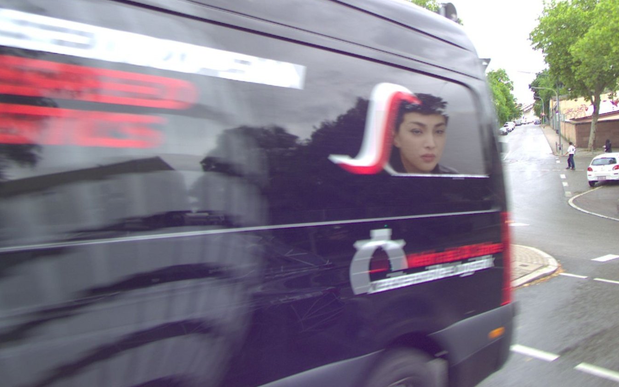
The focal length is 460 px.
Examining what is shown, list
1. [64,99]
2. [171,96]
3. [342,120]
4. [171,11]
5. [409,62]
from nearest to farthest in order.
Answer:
[64,99] < [171,96] < [171,11] < [342,120] < [409,62]

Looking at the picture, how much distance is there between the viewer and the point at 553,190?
856 inches

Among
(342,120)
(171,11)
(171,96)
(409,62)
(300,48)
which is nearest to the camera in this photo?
(171,96)

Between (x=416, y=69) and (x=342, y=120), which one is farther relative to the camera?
(x=416, y=69)

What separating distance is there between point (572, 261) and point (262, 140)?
28.4ft

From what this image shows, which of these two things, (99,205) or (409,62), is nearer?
(99,205)

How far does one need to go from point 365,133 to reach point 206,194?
2.93 feet

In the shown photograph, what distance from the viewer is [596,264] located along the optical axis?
816cm

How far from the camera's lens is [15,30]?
1.37m

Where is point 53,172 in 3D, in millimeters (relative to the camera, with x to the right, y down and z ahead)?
(-739, -62, 1383)

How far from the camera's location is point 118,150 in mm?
1492

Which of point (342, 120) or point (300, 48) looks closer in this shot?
point (300, 48)

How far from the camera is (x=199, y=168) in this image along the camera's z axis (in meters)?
1.67

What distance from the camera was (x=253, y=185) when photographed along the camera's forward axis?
1.67 meters

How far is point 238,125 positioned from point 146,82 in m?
0.35

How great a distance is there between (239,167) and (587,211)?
63.4ft

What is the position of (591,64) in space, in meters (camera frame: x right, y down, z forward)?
(12.99, -5.71, 20.13)

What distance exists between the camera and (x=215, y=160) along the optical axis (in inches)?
66.4

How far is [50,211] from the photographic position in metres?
1.38

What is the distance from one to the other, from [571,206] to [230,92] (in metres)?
20.3

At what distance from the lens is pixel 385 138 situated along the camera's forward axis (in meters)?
2.16

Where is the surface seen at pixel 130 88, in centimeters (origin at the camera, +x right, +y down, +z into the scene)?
(-58, -33, 152)

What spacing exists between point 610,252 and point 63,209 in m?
10.8
